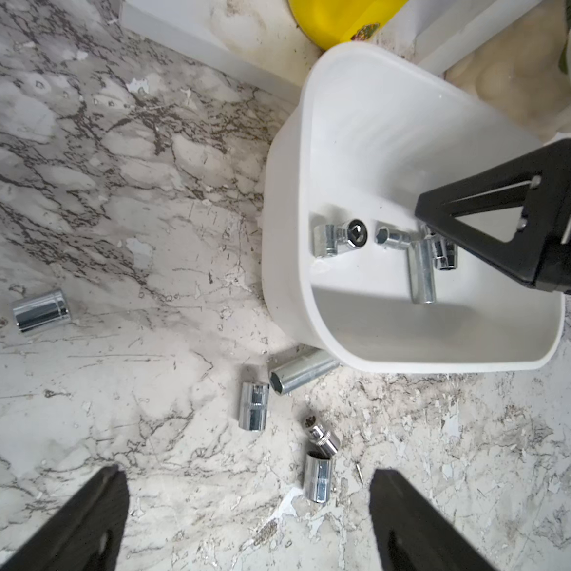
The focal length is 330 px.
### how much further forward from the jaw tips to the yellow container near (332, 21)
About 189 millimeters, forward only.

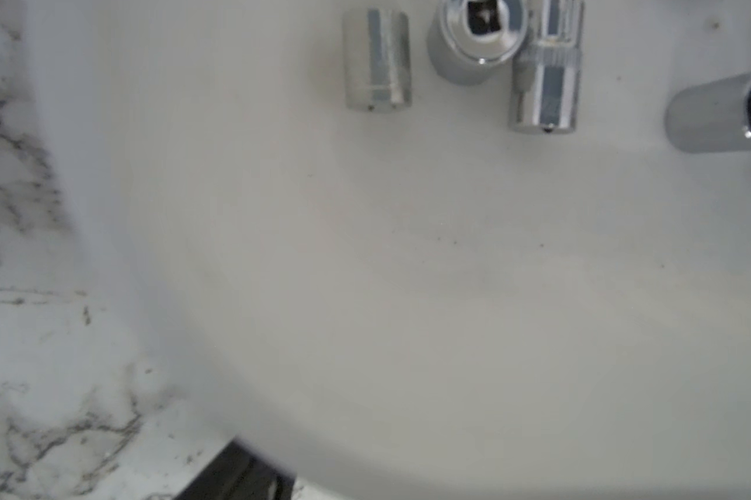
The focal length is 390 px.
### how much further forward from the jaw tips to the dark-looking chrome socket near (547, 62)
About 34 millimeters, forward only.

